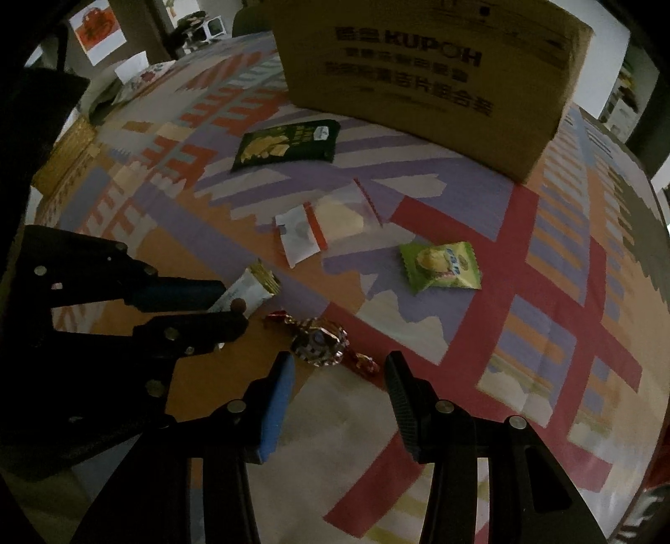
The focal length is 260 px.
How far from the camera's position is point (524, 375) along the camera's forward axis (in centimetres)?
11.3

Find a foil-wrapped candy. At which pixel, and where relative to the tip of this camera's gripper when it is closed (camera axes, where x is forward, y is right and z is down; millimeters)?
(320, 341), offset (-16, -9, -13)

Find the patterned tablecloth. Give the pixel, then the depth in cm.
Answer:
[544, 293], 12.7 cm

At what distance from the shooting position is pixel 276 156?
176 millimetres

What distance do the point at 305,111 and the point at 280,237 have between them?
0.499ft

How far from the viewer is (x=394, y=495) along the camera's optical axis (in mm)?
99

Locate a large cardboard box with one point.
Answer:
(431, 71)

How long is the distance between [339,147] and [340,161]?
0.058ft

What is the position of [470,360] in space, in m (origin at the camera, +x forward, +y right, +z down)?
(0.121, 0.070, 0.038)

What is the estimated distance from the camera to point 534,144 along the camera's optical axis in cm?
11.6

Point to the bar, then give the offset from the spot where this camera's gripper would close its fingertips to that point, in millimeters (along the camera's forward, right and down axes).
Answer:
(247, 293), offset (4, -50, -34)

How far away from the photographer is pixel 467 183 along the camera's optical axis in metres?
0.161

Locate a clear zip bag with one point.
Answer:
(327, 222)

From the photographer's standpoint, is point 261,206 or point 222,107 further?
point 222,107

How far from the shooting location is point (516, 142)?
0.416 ft

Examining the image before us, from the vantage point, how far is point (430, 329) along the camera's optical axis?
12.9 cm

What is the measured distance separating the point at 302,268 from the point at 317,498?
13.1cm

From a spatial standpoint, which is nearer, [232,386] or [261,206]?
[232,386]

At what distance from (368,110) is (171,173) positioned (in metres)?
0.200

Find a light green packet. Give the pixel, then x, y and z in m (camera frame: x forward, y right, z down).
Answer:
[439, 266], at (0.129, 0.053, -0.012)

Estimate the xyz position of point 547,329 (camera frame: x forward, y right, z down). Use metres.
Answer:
(0.120, 0.128, 0.025)

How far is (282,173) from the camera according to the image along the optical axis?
0.179m

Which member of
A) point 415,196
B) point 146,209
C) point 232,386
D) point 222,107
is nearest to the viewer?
point 232,386
